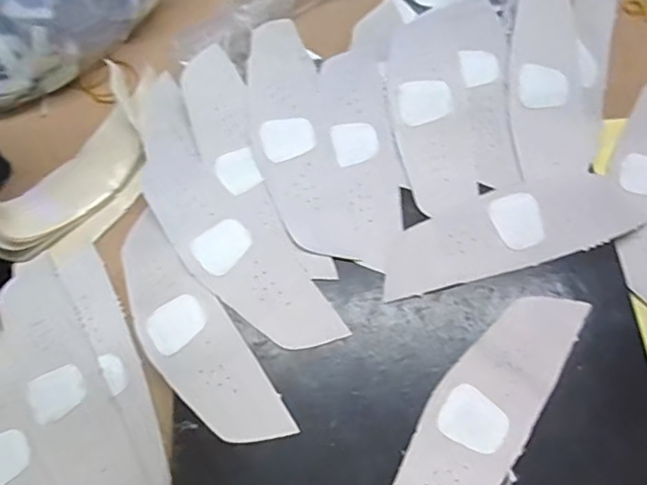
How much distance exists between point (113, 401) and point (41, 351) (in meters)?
0.06

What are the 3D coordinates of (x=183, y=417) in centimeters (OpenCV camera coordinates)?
(-8.7, 10.9, 33.4)

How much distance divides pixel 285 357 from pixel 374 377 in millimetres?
57

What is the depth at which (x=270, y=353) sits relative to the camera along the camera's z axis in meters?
0.34

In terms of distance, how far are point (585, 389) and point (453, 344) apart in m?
0.08

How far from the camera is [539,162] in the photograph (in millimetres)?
379

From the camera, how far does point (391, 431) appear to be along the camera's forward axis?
0.33m

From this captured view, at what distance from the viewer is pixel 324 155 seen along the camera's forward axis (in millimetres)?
387

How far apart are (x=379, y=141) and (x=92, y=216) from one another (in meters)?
0.23

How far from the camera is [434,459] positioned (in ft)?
1.04

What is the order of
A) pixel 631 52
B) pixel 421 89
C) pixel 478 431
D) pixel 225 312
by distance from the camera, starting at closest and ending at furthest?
pixel 478 431 → pixel 225 312 → pixel 421 89 → pixel 631 52

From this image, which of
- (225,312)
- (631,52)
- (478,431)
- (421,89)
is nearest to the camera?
(478,431)

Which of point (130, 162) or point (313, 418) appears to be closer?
point (313, 418)

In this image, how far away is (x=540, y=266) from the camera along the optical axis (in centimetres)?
35.5

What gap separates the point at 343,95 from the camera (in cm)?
40.1

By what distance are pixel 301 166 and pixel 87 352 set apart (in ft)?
0.65

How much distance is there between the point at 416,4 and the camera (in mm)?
464

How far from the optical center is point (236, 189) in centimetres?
38.3

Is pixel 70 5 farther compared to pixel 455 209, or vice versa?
pixel 70 5

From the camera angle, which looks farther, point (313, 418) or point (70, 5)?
point (70, 5)

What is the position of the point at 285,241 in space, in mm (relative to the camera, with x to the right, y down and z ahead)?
(-26, -1, 368)

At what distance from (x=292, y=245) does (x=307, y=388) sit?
0.313 ft

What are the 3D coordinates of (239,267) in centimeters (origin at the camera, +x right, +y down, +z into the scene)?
(-5.7, 1.7, 36.3)
